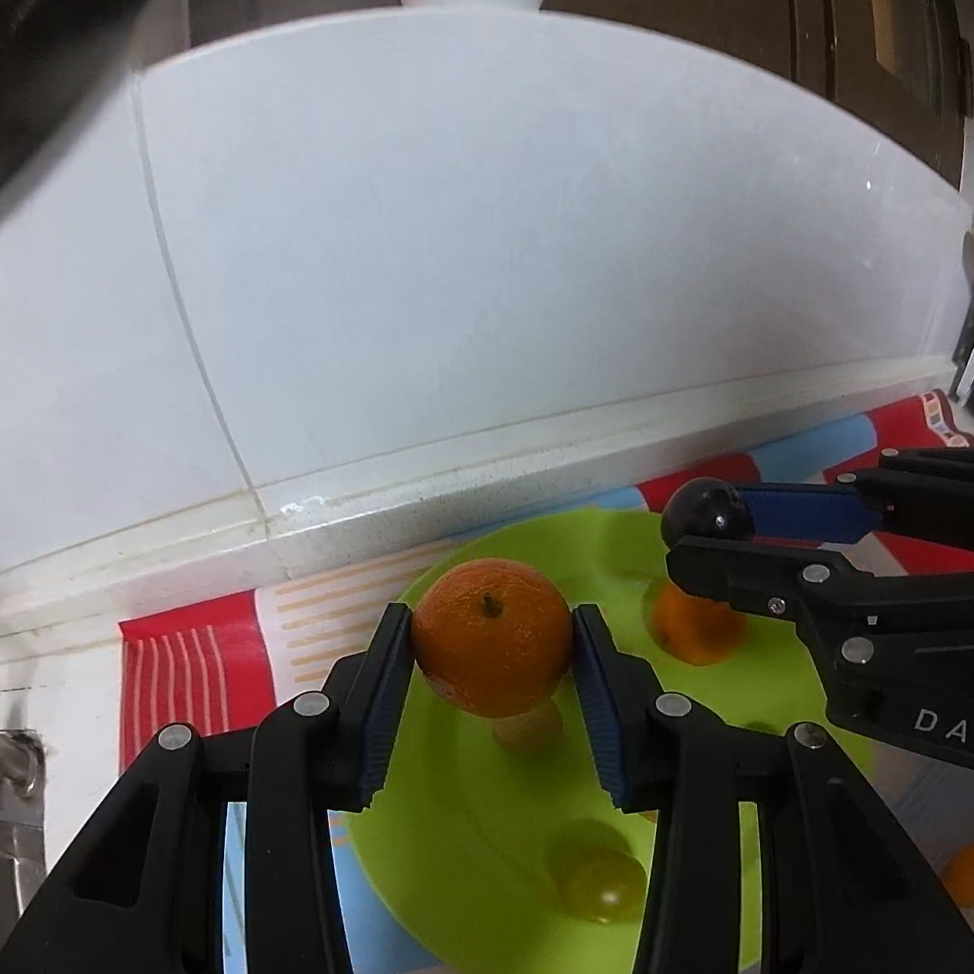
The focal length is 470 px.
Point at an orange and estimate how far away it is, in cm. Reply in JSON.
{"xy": [490, 627], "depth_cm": 9.3}
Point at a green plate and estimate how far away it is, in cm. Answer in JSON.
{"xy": [456, 840], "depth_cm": 13.3}
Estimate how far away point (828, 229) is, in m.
0.194
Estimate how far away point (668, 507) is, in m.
0.137
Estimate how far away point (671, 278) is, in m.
0.194
